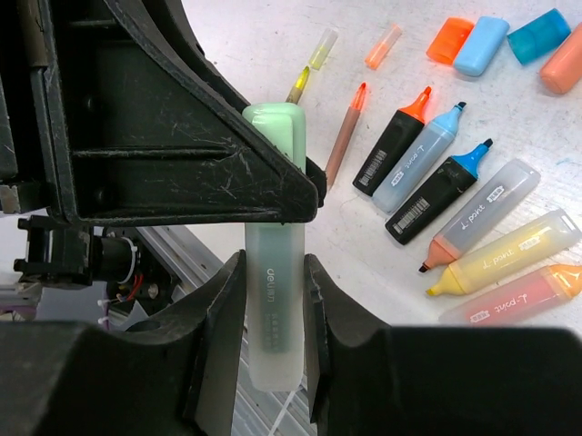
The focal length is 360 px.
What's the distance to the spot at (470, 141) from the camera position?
The camera is 27.3 cm from the spot at (470, 141).

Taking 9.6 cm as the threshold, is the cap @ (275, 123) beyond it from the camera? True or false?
True.

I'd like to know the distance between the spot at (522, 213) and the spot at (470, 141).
Looks like 6.6 cm.

